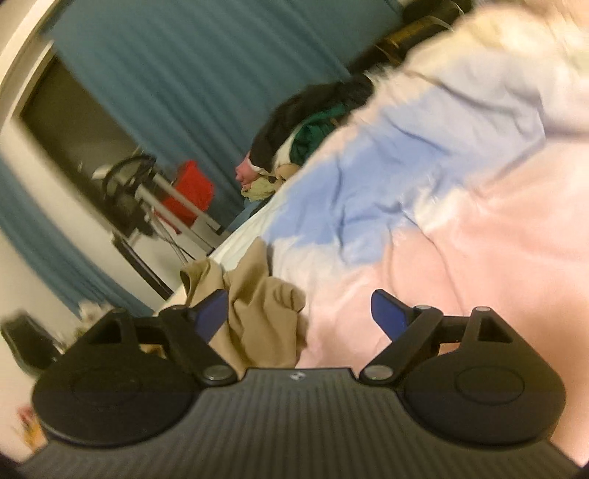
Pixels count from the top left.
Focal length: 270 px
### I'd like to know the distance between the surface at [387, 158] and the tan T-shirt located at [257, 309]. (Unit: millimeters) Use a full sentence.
The vector from the surface at [387, 158] to the tan T-shirt located at [257, 309] has a length of 228 mm.

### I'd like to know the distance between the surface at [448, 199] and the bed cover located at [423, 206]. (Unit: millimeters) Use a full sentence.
The vector from the surface at [448, 199] to the bed cover located at [423, 206] has a length of 24 mm.

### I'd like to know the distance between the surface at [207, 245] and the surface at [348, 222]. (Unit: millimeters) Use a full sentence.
The vector from the surface at [207, 245] to the surface at [348, 222] has a length of 880 mm.

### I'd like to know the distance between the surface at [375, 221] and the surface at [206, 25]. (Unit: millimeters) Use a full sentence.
The vector from the surface at [375, 221] to the surface at [206, 25] has a length of 1491 mm.

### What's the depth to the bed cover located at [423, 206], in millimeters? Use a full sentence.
From the lens, the bed cover located at [423, 206] is about 222 mm away.

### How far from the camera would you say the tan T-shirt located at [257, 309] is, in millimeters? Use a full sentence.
In this image, the depth of the tan T-shirt located at [257, 309] is roughly 243 mm.

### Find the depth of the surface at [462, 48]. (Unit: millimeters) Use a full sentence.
The distance between the lens and the surface at [462, 48] is 314 mm.

